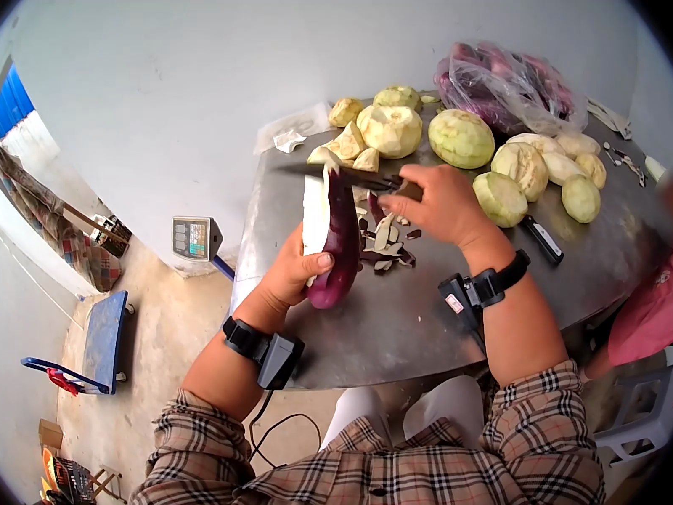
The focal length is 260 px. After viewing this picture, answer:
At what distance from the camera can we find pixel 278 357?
0.860 feet

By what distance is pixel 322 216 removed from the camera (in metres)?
0.252

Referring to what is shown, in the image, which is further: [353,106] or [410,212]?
[353,106]

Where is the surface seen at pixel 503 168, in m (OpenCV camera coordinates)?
(0.307, -0.151, 0.380)

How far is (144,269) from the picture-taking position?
176.1 cm

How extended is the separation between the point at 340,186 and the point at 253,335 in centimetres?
19.0

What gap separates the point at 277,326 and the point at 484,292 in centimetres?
24.1

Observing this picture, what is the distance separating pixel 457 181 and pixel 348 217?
12.8 centimetres

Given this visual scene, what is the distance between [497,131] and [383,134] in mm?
294

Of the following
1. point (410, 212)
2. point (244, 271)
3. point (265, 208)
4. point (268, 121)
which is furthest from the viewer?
point (268, 121)

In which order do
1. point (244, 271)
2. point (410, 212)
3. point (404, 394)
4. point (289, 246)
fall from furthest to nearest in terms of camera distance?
point (404, 394) → point (244, 271) → point (289, 246) → point (410, 212)

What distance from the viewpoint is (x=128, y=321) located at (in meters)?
1.397

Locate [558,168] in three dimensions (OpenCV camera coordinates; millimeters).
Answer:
(460, -171, 359)

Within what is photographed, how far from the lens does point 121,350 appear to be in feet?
4.121

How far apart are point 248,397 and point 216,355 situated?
66 mm

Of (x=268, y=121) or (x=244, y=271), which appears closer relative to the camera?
(x=244, y=271)

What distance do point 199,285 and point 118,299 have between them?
777 mm

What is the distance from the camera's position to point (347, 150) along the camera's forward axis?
1.640ft

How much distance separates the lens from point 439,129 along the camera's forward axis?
435mm

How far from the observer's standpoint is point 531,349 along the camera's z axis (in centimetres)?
19.3

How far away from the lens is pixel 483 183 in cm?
34.8

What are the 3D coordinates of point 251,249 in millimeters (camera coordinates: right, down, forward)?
(-153, -6, 445)

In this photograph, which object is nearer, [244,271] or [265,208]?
[244,271]
